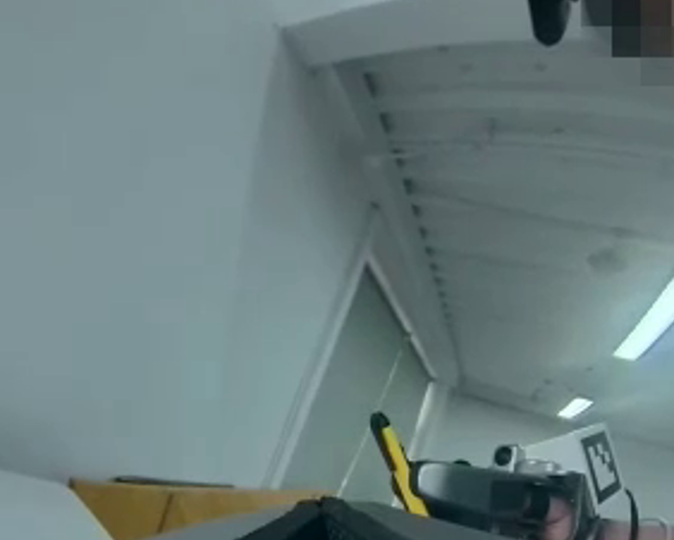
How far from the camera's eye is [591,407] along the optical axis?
4.05 m

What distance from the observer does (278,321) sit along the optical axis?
156.7 cm

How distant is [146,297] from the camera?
0.98m

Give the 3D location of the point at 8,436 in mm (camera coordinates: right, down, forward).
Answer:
(-804, 387, 614)

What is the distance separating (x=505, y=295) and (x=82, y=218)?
2975 mm

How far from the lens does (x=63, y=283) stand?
2.486 feet

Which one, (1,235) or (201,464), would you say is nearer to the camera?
(1,235)

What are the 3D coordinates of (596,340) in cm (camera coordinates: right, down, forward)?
(231.9, 56.2, 283.8)

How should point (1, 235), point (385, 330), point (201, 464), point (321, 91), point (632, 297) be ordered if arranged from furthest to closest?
point (385, 330) → point (632, 297) → point (321, 91) → point (201, 464) → point (1, 235)

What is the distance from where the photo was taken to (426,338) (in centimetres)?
388.3

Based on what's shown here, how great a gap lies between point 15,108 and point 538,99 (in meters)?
1.90

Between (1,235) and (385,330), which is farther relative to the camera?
(385,330)

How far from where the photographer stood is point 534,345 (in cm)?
336.0

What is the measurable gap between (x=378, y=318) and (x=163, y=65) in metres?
2.50

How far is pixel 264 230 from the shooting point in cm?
141.2

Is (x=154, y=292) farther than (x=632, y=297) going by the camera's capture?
No

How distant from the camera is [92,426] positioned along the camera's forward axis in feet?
2.70

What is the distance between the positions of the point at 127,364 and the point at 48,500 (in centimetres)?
46.8

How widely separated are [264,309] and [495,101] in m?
1.44

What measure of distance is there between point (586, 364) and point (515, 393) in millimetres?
1683

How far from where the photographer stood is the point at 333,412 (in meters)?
2.59

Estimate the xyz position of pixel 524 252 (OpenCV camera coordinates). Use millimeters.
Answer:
(1305, -146, 2409)

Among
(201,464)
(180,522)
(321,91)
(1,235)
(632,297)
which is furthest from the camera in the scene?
(632,297)
